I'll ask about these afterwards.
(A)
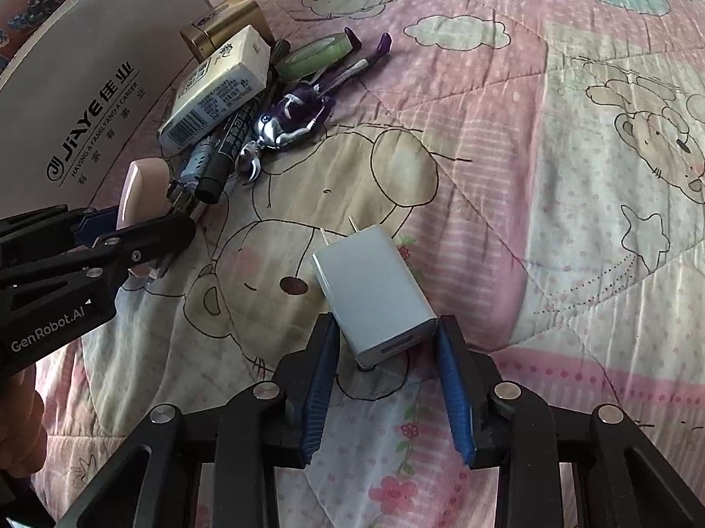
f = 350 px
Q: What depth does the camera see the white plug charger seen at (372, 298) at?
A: Approx. 11.7 centimetres
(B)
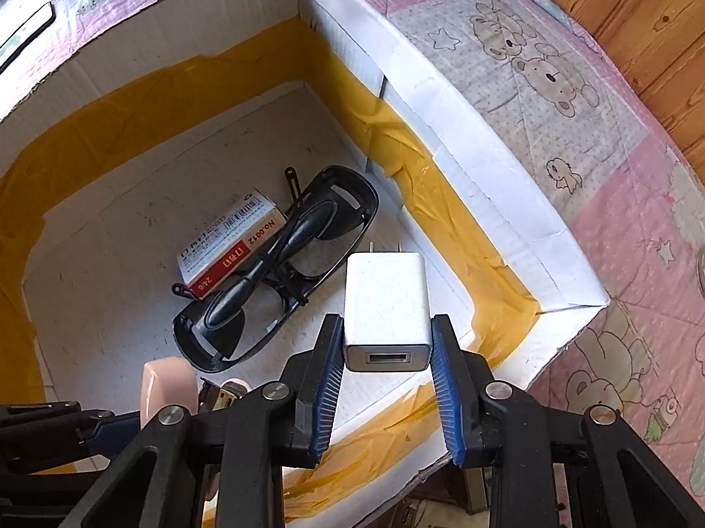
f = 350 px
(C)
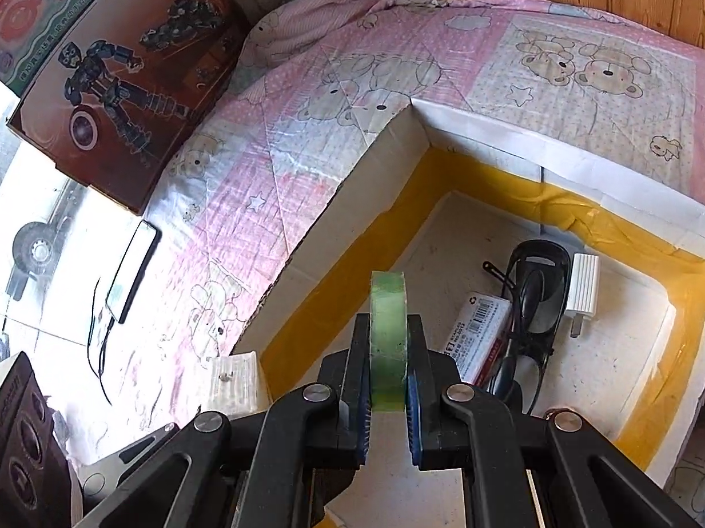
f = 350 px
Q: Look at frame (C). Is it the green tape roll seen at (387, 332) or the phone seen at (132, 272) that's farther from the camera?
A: The phone
